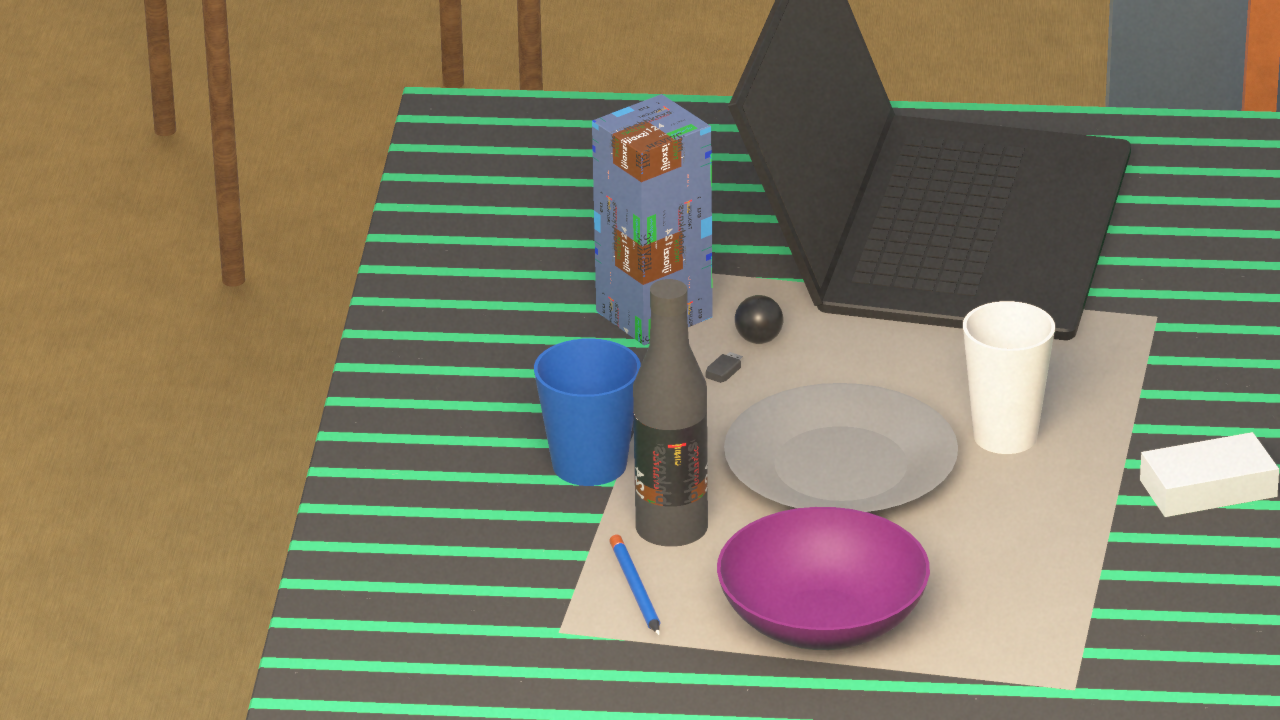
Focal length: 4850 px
A string stretched from the plate seen at [841, 447] to the box seen at [1209, 474] would measure 0.31 meters.
A string stretched from the laptop seen at [915, 186] to the plug seen at [724, 367] would measure 0.35 meters.
The box seen at [1209, 474] appears at a camera distance of 4.01 meters.
